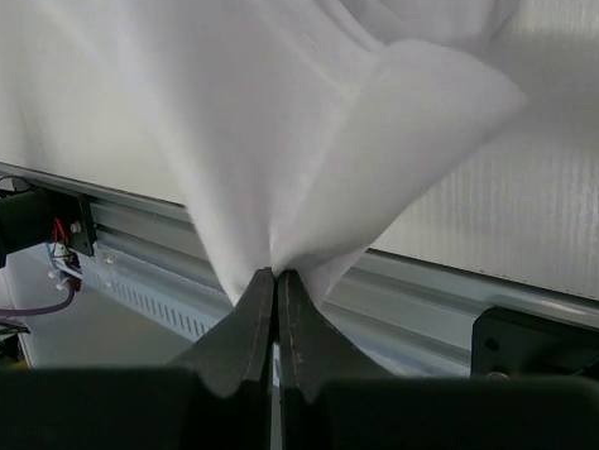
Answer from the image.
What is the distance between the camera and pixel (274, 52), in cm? about 23.6 cm
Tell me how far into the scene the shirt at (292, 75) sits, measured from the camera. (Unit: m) about 0.235 m
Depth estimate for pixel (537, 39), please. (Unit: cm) about 18.6 cm
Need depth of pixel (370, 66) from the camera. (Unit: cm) about 21.6 cm
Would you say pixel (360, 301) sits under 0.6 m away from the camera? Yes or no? yes
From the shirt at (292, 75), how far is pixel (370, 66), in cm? about 3.9 cm
